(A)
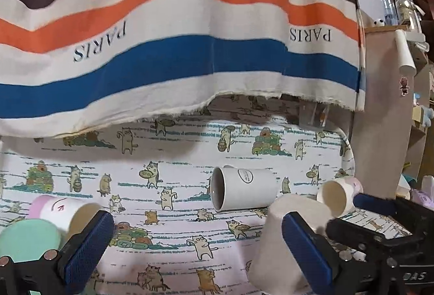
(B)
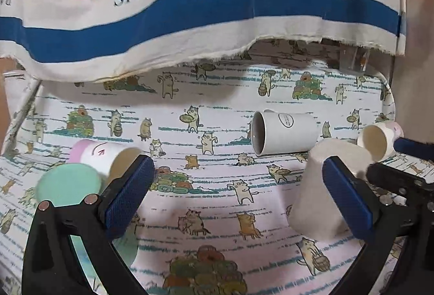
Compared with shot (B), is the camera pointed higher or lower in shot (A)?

Higher

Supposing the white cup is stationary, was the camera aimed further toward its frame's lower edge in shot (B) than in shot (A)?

Yes

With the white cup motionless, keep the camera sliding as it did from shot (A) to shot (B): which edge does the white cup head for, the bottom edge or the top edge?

The top edge

